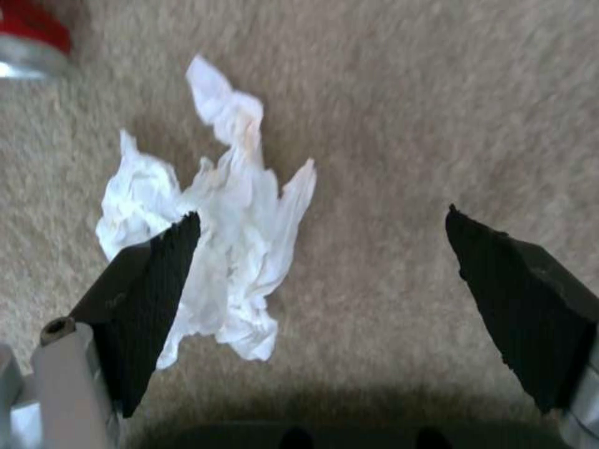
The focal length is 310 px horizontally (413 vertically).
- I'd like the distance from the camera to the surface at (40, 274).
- About 17.7 cm
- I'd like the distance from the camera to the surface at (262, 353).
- About 14.1 cm
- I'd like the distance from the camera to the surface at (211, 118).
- About 11.9 cm
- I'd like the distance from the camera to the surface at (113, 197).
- About 13.1 cm
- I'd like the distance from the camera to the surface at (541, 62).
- About 9.7 cm
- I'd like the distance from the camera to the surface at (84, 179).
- About 14.3 cm
